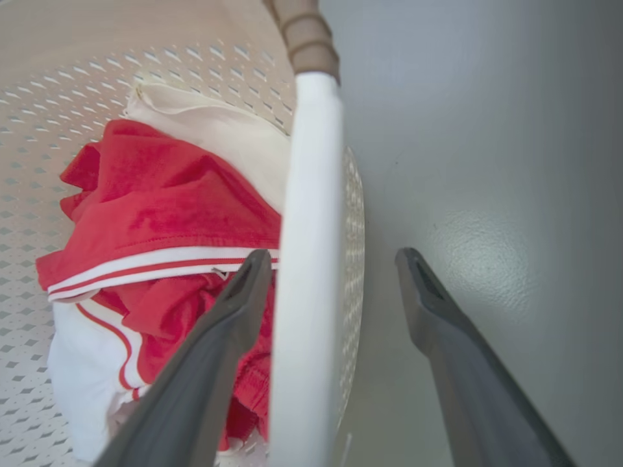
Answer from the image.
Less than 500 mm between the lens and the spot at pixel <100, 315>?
yes
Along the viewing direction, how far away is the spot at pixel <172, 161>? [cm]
18.6
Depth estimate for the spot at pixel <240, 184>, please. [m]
0.185
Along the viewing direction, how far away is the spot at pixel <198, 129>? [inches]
7.5
